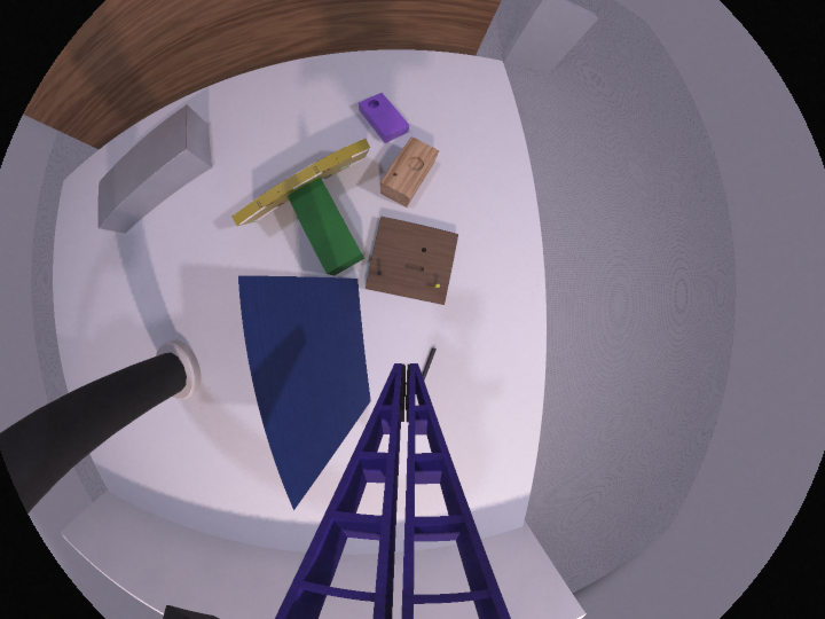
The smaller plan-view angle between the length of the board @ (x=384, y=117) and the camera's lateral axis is 57°.
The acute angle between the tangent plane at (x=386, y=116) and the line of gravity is 90°.
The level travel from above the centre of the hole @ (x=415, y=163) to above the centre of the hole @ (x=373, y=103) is 11.9 centimeters.
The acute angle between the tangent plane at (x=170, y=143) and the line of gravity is 90°.
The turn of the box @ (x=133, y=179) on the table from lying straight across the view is 20°.
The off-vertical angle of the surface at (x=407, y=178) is 90°.
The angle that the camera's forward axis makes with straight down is 8°.
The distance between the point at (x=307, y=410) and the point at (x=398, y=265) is 19.2 centimeters.
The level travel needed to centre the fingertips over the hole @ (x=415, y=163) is 18.8 centimeters.
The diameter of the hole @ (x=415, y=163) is 1.9 centimeters.
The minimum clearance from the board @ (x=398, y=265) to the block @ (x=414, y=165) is 2.2 centimeters.
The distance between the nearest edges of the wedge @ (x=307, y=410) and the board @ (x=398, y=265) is 0.9 centimeters.
